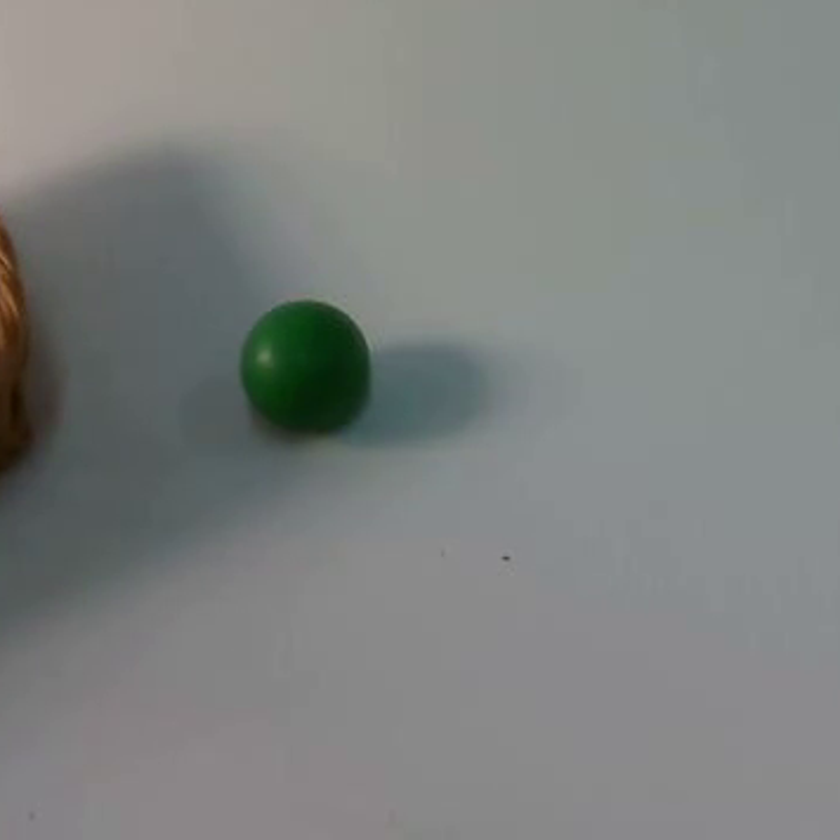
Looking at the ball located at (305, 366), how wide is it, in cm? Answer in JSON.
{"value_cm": 4.3}
